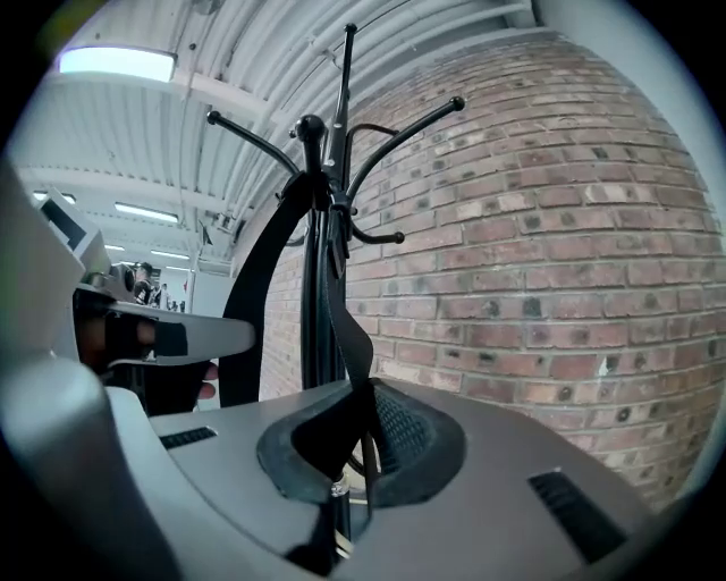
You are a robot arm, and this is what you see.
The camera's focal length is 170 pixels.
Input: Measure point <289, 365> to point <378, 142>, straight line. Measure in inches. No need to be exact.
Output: It comes to 46 in.
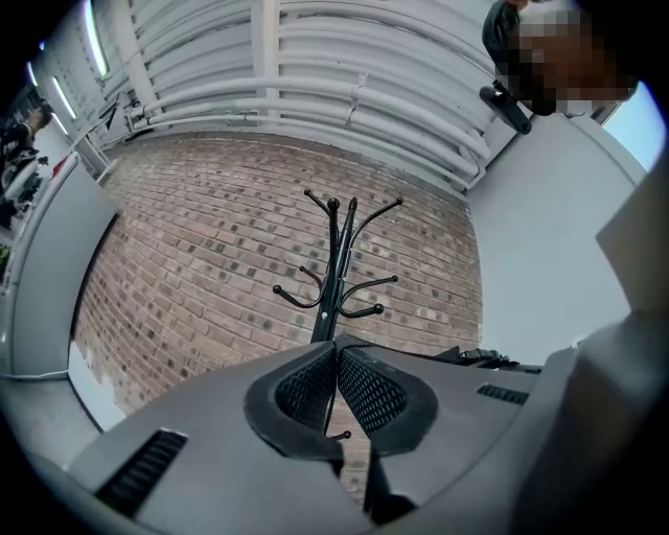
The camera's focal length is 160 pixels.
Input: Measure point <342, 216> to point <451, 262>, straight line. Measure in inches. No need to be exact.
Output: It comes to 27 in.
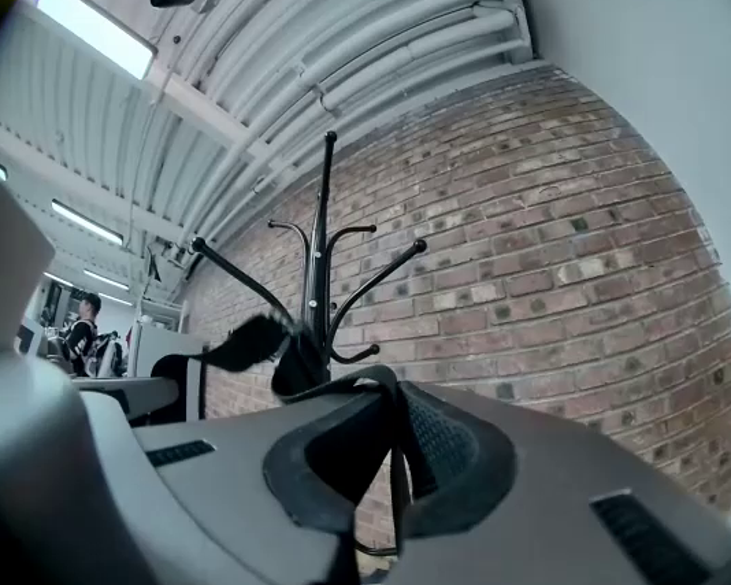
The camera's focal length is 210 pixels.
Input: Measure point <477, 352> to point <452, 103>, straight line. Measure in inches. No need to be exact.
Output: It comes to 42 in.
